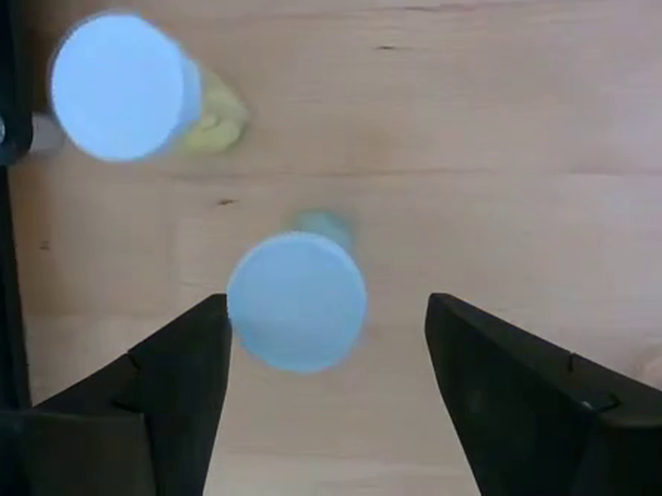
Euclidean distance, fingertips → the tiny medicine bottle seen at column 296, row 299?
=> About 2.3 centimetres.
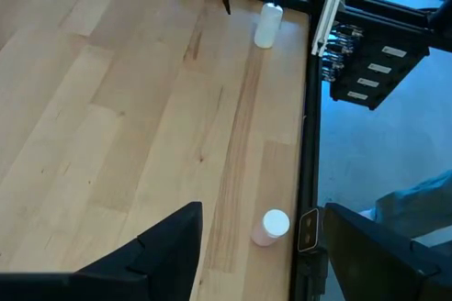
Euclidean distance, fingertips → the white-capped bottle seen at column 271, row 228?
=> About 18.2 centimetres.
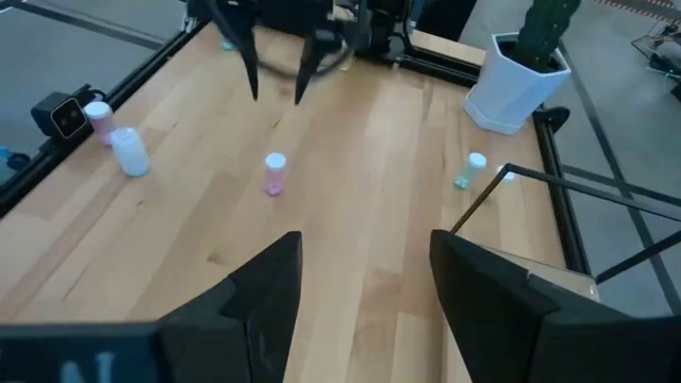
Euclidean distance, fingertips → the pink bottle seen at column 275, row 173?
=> About 35.0 centimetres.
